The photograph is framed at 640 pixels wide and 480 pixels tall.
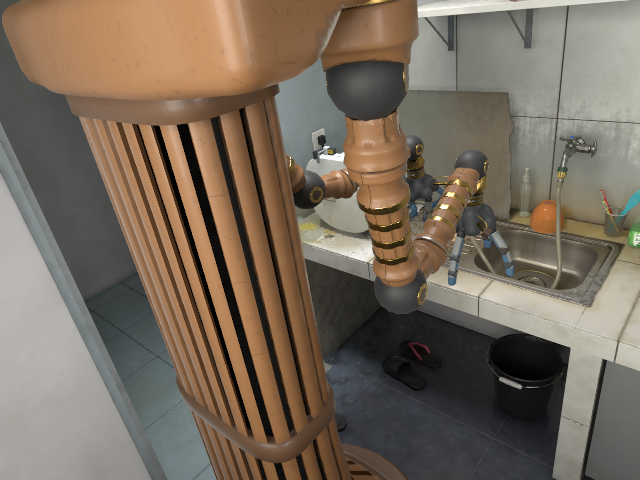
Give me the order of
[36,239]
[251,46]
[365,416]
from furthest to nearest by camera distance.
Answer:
1. [365,416]
2. [36,239]
3. [251,46]

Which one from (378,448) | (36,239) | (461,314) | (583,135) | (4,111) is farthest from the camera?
(4,111)

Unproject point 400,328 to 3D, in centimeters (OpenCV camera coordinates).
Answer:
(44.1, 48.5, 260.1)

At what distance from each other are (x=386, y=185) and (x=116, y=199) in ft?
1.507

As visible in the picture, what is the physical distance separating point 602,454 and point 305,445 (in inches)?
48.37

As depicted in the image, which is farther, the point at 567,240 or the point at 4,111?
the point at 4,111

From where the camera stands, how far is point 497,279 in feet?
5.290

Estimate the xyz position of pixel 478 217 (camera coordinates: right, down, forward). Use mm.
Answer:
(406, -58, 1216)

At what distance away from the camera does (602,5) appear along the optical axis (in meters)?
1.516

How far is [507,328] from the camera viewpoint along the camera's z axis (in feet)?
7.719

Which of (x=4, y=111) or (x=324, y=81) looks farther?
(x=4, y=111)

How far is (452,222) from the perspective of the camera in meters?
1.090

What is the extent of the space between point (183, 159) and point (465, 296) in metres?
1.201

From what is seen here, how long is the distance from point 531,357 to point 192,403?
1605 millimetres

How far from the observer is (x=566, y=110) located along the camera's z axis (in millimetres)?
1724

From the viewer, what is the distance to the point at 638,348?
1.272 m

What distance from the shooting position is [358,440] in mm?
2014

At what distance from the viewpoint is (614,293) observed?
146.6 cm

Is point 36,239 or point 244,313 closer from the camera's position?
point 244,313

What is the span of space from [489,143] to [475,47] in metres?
0.374

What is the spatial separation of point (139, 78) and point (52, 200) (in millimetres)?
2897

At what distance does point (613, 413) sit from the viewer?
58.82 inches

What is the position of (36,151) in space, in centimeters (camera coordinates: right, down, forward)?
(-172.9, -54.0, 289.6)
